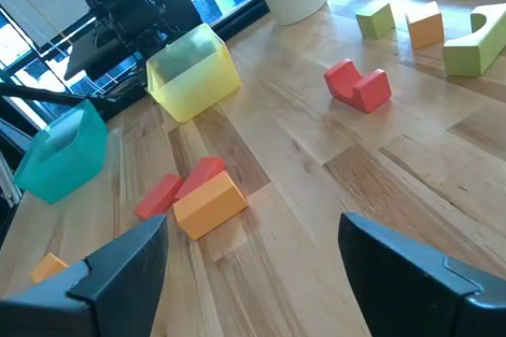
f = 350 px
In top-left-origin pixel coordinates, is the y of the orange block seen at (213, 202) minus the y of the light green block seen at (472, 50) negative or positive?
Positive.

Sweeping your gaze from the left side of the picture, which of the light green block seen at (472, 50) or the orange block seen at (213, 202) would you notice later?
The light green block.

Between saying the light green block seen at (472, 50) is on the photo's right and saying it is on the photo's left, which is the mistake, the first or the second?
The second.

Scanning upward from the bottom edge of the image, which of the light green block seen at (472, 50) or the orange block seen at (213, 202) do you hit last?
The light green block.

